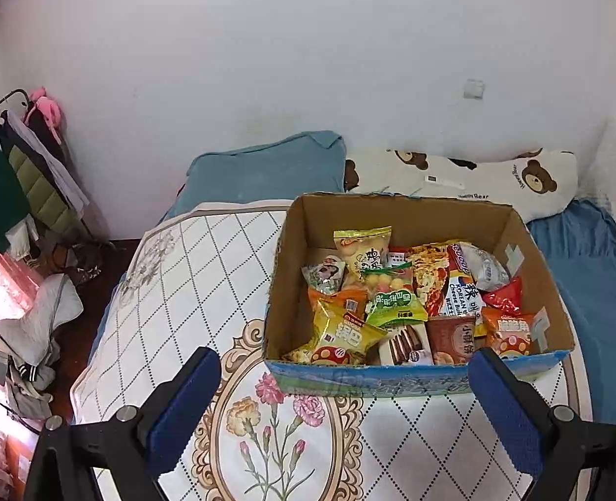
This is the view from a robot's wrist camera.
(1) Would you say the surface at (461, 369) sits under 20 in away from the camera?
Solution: yes
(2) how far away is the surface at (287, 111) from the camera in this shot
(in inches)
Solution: ~45.4 in
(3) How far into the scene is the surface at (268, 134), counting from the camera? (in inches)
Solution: ~48.6 in
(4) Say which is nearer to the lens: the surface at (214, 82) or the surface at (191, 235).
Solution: the surface at (191, 235)
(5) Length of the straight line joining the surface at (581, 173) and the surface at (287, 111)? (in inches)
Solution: ~56.4 in
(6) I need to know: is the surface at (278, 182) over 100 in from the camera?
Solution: no
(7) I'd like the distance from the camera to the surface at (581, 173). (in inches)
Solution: ~39.0 in
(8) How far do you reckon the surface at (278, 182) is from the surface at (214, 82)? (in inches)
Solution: ~20.6 in
